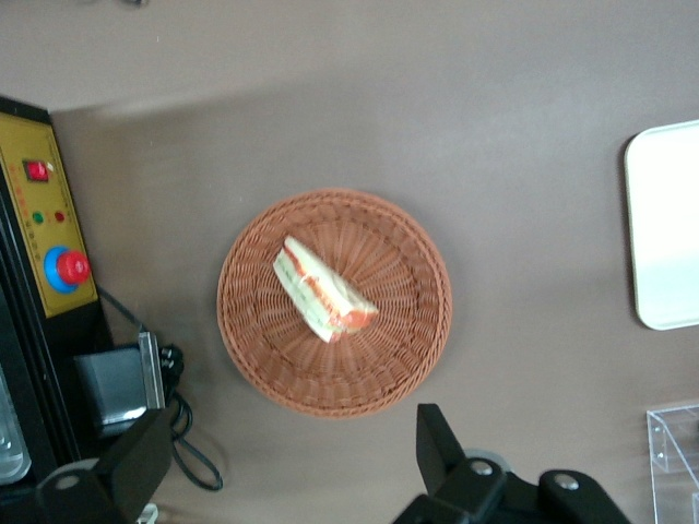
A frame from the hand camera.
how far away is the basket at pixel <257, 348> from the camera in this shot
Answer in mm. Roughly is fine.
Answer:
563
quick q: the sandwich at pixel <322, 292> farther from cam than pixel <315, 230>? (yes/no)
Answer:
no
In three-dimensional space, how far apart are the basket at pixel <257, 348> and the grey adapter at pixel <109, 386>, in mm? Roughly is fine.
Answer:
191
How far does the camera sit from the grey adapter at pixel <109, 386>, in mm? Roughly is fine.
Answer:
540
